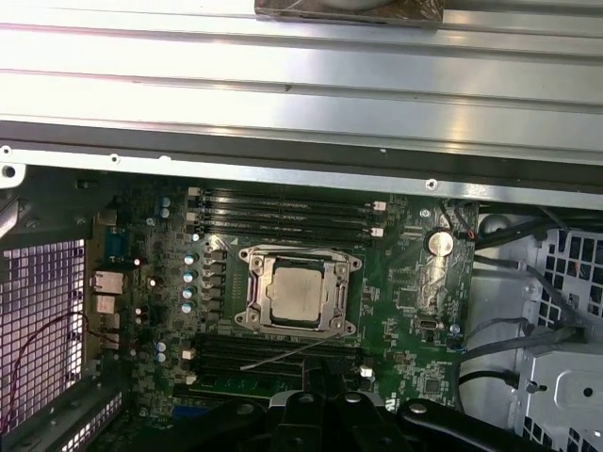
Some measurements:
### Is the separation between point 78,30 and the camera under 30 in? (Y/N)
Y

### the green motherboard at 415,311 vs point 233,174, which is further away
The green motherboard at 415,311

### Range to point 25,196?
Approx. 7.4 in

### Find the depth of the cpu at 293,295.
Approx. 12.3 in

### At what distance from the camera does point 220,20 appear?
Approx. 12.8 in

### Camera-to-point 155,340 range?
Approx. 12.9 in

